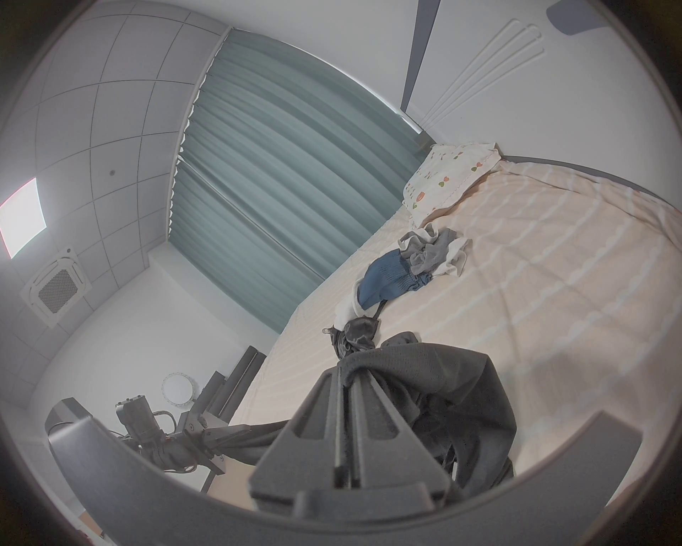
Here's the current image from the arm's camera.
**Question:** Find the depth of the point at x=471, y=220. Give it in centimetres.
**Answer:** About 44.3 centimetres

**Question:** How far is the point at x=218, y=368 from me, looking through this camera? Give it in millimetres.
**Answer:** About 2363 millimetres

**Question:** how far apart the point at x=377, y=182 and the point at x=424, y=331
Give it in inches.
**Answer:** About 57.5 inches

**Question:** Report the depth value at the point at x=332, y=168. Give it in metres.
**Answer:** About 1.500 metres

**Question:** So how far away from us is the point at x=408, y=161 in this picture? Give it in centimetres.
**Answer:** About 134.9 centimetres

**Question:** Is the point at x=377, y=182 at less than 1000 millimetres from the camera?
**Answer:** Nope

